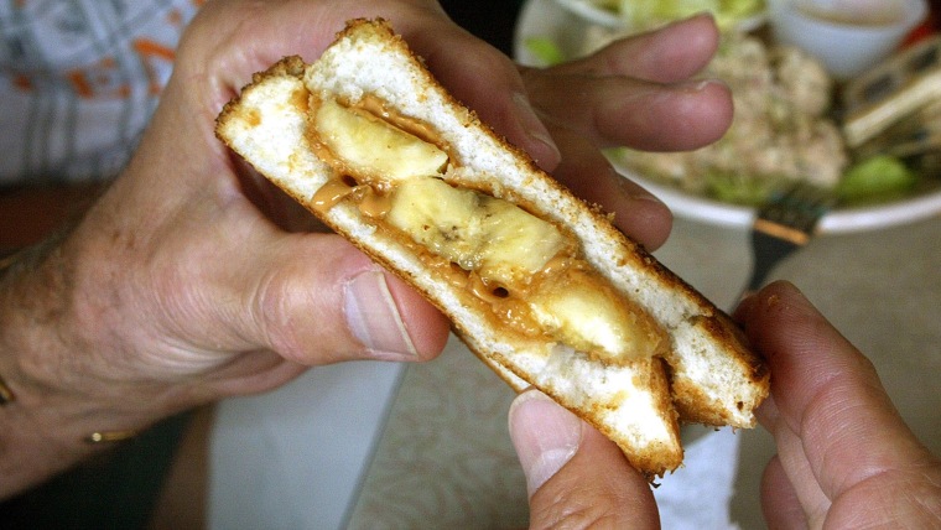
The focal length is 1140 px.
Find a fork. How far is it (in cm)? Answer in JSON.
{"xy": [785, 227], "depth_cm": 43.6}
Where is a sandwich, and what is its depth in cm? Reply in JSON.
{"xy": [495, 243], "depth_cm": 26.9}
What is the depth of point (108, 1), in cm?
48.6
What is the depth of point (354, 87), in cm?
27.7
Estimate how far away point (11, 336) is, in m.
0.362
